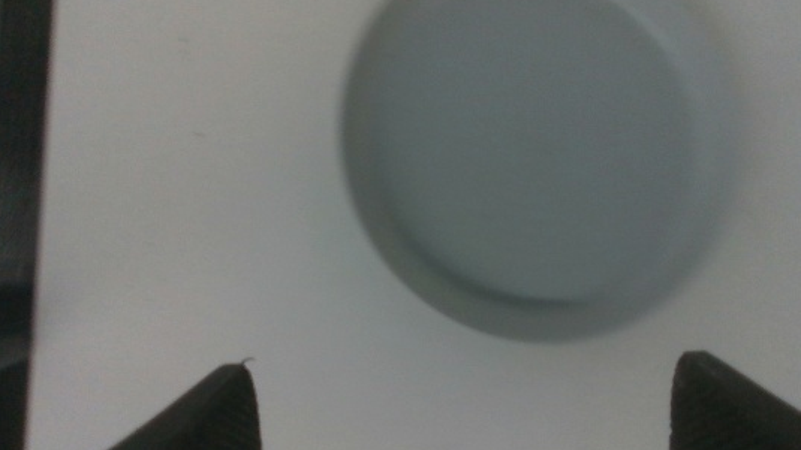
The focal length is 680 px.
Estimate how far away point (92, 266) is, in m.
0.311
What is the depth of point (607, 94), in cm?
32.7
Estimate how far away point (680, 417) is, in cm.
11.3
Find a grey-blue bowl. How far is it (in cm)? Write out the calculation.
Pixel: (532, 145)
Edges: (343, 153), (734, 153)
Size in the image = 734 - 343 = 391 px
Physical size ~ 18.9 cm
Depth = focal length * physical size / size in the image = 680 * 18.9 / 391 = 32.9 cm
